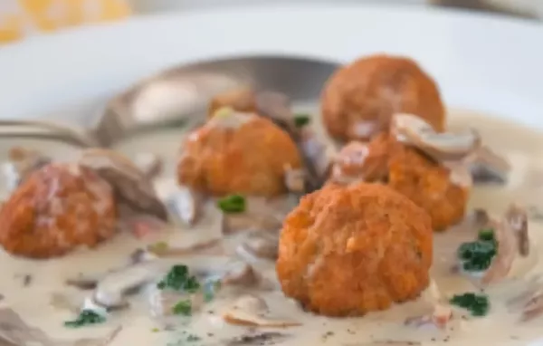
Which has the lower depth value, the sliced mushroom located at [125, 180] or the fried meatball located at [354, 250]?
The fried meatball
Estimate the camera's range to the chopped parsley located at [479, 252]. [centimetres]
28.3 cm
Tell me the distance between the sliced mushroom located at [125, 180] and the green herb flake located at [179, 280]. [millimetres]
40 mm
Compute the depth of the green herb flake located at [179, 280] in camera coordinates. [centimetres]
28.0 cm
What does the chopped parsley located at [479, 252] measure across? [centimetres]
0.7 cm
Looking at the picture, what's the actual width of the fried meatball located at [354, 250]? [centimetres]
3.1 cm
